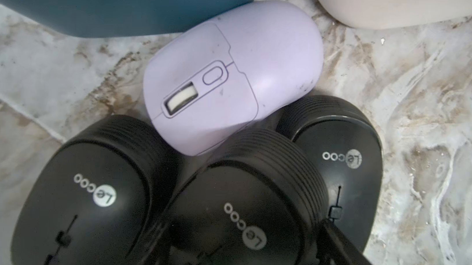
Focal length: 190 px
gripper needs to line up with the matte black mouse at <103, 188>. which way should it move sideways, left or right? left
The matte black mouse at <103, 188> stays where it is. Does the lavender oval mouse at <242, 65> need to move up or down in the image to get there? down
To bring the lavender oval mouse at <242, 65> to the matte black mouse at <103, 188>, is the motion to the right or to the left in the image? left
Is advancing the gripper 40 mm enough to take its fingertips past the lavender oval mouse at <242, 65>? yes
